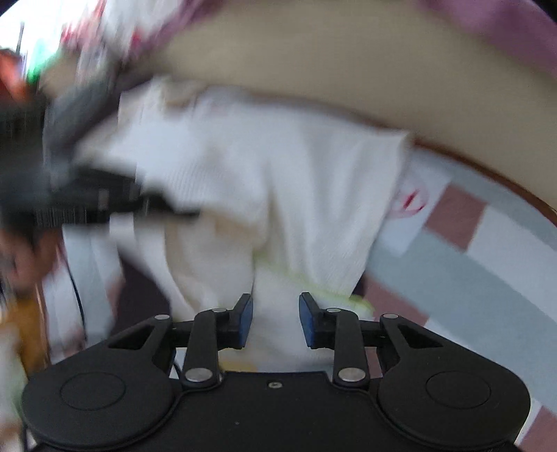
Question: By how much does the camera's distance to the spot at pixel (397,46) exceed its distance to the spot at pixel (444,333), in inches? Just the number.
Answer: 1.3

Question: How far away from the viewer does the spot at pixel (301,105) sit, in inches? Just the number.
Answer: 14.6

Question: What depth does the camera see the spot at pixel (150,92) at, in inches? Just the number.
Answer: 20.9

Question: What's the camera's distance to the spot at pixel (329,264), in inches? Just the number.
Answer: 8.3

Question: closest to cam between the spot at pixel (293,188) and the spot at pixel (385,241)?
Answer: spot at pixel (385,241)

